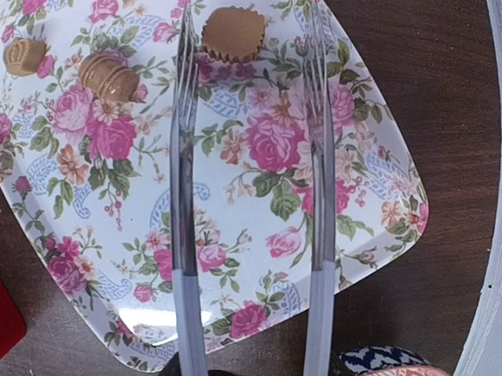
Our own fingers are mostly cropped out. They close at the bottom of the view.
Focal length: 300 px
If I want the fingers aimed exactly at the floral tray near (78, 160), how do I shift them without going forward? left by 10.1cm, then up by 5.1cm
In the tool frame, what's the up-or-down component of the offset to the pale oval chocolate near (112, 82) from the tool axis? up by 9.2cm
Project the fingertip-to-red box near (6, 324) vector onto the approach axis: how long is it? 4.9cm
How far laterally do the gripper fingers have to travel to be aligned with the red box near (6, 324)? left by 19.0cm
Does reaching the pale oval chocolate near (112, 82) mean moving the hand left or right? left
